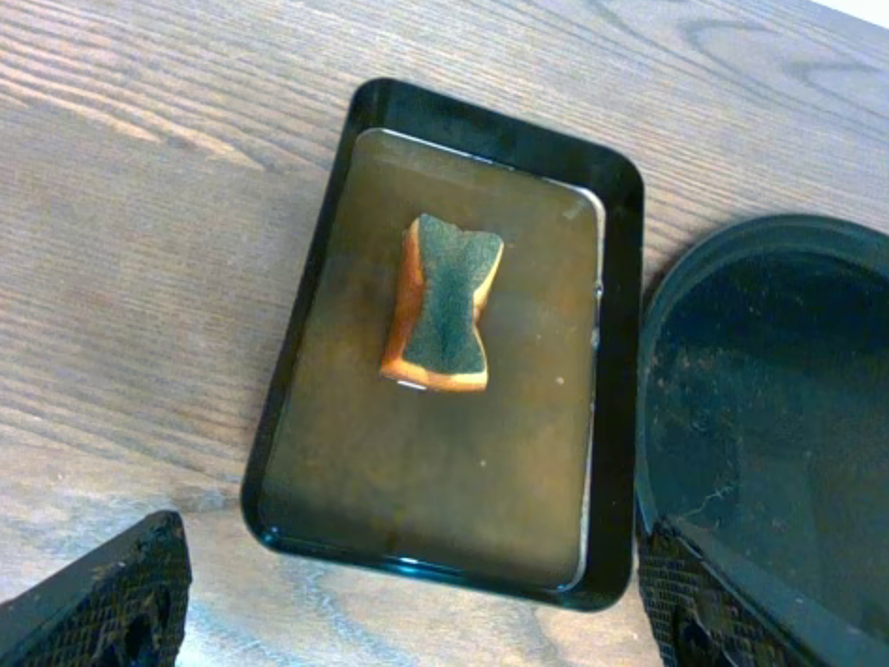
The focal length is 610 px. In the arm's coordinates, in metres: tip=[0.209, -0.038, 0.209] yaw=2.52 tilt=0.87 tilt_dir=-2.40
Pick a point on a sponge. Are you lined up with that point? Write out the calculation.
Sponge: pixel (435, 357)
Where the gripper would land, going straight down: (298, 567)
Offset right in the image: about 0.059 m
Offset up in the image: about 0.101 m
Image right, in the arm's axes = (cos(yaw), sin(yaw)) = (cos(2.52), sin(2.52)) = (-0.813, 0.582)
Image up, in the arm's axes = (-sin(yaw), cos(yaw)) = (-0.582, -0.813)
Move = offset right * image right + offset up * image up = 0.059 * (-0.813, 0.582) + 0.101 * (-0.582, -0.813) = (-0.107, -0.048) m
Target = tip + move = (0.209, -0.038) + (-0.107, -0.048) = (0.102, -0.086) m
Length of the move = sqrt((-0.107)^2 + (-0.048)^2) = 0.117 m
Lined up (within 0.02 m)? 0.117 >= 0.02, so no
